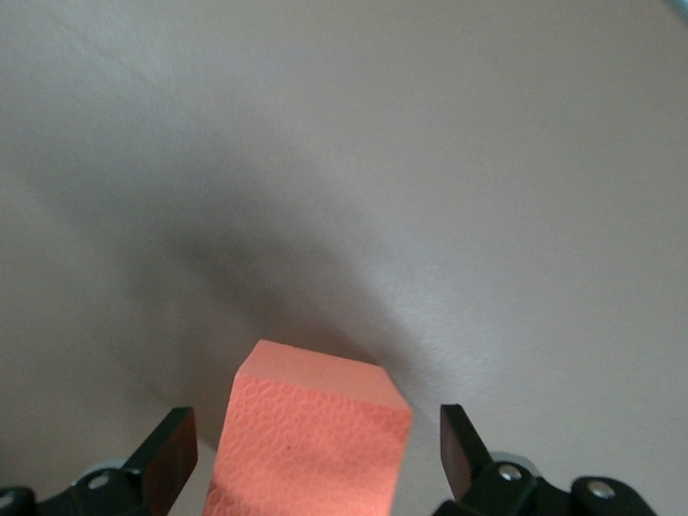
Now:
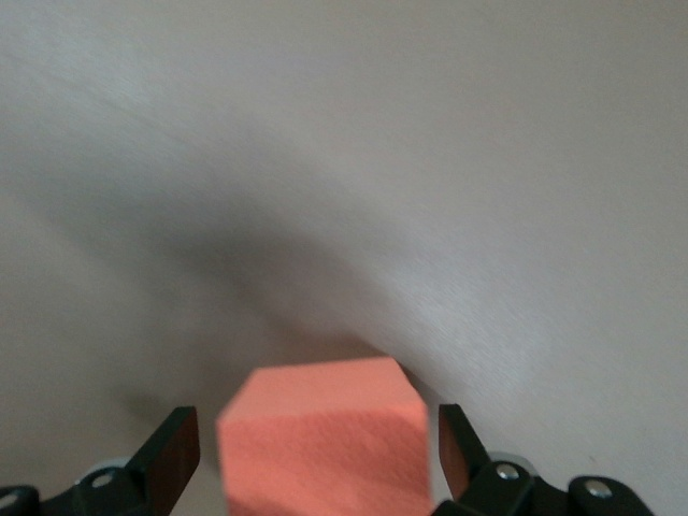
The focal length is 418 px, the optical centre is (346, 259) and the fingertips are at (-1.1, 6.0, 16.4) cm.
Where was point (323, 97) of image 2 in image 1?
[334, 100]
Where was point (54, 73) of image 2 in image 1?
[91, 39]
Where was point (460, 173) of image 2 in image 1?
[448, 189]
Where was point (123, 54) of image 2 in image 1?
[158, 32]
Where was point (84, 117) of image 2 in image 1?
[113, 84]
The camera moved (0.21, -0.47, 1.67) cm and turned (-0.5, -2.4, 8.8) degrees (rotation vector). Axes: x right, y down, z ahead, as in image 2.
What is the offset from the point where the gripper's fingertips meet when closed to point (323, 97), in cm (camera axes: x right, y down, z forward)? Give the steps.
Same point in image 1: (334, 100)
Lens distortion: small
Without the rotation = (334, 100) rotated by (0.5, 2.4, -8.8) degrees = (327, 98)
Parallax in x = 327 - 323 = 4 px, too small to triangulate
Depth by eye: about 17.9 cm
Right of the camera = (x - centre x) * depth / focal length = (323 - 346) * 17.9 / 418 = -1.0 cm
Down from the camera = (y - centre y) * depth / focal length = (97 - 259) * 17.9 / 418 = -6.9 cm
Offset = (right, down, depth) - fingertips = (-1.0, -6.9, 17.9) - (-1.1, 6.0, 16.4) = (0.1, -12.9, 1.5) cm
If I closed now, would that point be between the fingertips? no
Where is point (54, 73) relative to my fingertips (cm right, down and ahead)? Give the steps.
Same point in image 1: (91, 39)
Lens distortion: small
Without the rotation = (91, 39) rotated by (0.5, 2.4, -8.8) degrees = (83, 80)
Parallax in x = 83 - 54 = 29 px
Pixels from centre = 83 - 346 = -263 px
Depth = (focal length * move right - pixels from centre * move ahead) / parallax = (418 * 0.21 - (-263) * 1.67) / 29 = (87.78 - (-439.21)) / 29 = 526.99 / 29 = 18.2 cm
Right of the camera: about -12.9 cm
Down from the camera: about -8.2 cm
Offset = (right, down, depth) - fingertips = (-12.9, -8.2, 18.2) - (-1.1, 6.0, 16.4) = (-11.8, -14.2, 1.8) cm
If I closed now, would that point be between the fingertips? no
